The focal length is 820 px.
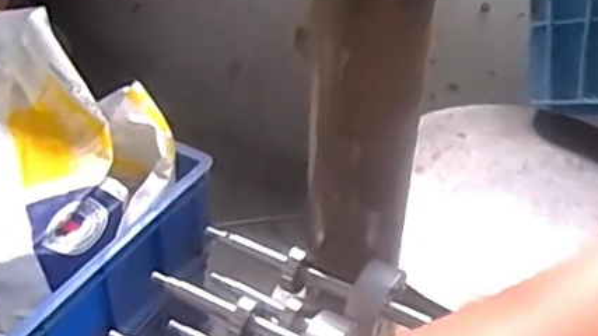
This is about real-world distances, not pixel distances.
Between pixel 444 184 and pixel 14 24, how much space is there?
57.7 cm

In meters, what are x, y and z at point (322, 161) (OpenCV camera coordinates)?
(0.014, -0.004, 0.511)

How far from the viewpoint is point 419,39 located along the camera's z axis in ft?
1.459

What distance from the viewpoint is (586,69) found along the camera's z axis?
71.8 centimetres

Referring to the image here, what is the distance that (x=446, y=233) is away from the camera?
0.664m

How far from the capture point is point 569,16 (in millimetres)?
721

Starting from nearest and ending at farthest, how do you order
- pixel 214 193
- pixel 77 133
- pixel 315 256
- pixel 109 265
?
1. pixel 315 256
2. pixel 109 265
3. pixel 77 133
4. pixel 214 193

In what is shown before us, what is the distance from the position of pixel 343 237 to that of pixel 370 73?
0.126 metres

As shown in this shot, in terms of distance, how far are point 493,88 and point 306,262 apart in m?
0.651

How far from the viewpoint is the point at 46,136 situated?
1.017m

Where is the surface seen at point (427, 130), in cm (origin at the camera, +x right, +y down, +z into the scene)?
(11.4, -3.3, 74.5)

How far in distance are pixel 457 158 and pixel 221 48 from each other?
733 mm

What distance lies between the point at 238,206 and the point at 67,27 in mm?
448

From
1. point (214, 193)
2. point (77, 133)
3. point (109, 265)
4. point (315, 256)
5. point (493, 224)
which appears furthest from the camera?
point (214, 193)

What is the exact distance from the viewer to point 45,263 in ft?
2.924

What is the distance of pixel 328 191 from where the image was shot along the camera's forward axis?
52.5cm

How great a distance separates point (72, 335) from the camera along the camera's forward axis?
0.864 meters

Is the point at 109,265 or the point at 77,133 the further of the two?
the point at 77,133

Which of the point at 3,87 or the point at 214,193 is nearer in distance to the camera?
the point at 3,87

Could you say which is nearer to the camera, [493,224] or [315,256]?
[315,256]

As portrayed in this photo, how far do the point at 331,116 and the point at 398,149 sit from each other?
0.046m

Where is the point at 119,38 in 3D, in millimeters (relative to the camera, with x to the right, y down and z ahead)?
(-315, -227, 1430)

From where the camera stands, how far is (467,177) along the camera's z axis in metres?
0.708
